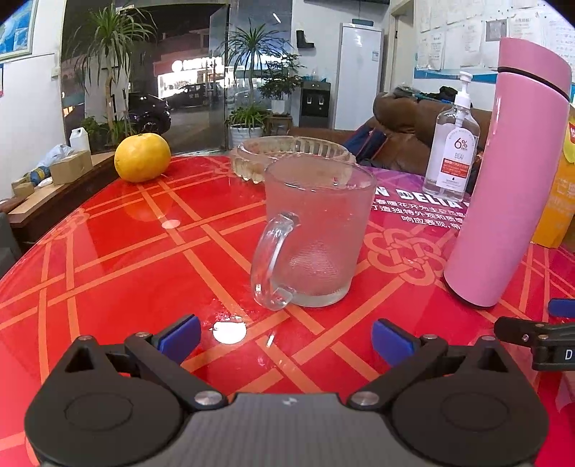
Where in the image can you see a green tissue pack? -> No green tissue pack visible.
Locate the tall pink bottle with one point. -> (510, 179)
So how far is pixel (398, 274) from the yellow citrus fruit near (142, 157) in millimetres? No need to be exact. -> 381 millimeters.
So how far away from us is pixel (275, 95) in this picture in millimetres? No need to be exact. -> 2739 millimeters.
